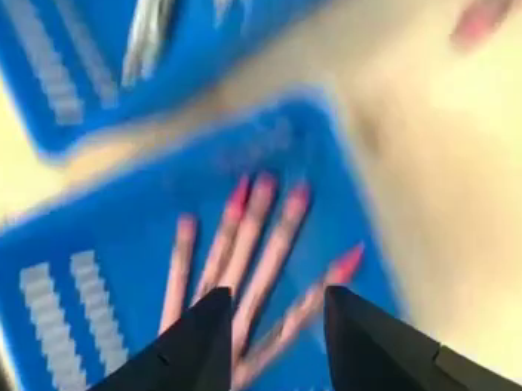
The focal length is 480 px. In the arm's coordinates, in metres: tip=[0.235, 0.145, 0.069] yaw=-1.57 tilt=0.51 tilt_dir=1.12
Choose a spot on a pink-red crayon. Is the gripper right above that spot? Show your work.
Pink-red crayon: pixel (304, 311)
Where the gripper would land: (363, 244)
Offset right in the image ≈ -0.021 m
Offset up in the image ≈ -0.028 m
Image right, in the arm's axes = (cos(yaw), sin(yaw)) = (cos(-1.57), sin(-1.57)) = (0.001, -1.000)
Image up, in the arm's axes = (-sin(yaw), cos(yaw)) = (1.000, 0.001)
Move = offset right · image right + offset up · image up = -0.021 · (0.001, -1.000) + (-0.028) · (1.000, 0.001) = (-0.028, 0.021) m
Goal = tip + move = (0.235, 0.145) + (-0.028, 0.021) = (0.207, 0.166) m
Length of the move = √((-0.028)² + 0.021²) = 0.035 m
Lined up (within 0.02 m)? 0.035 ≥ 0.02, so no
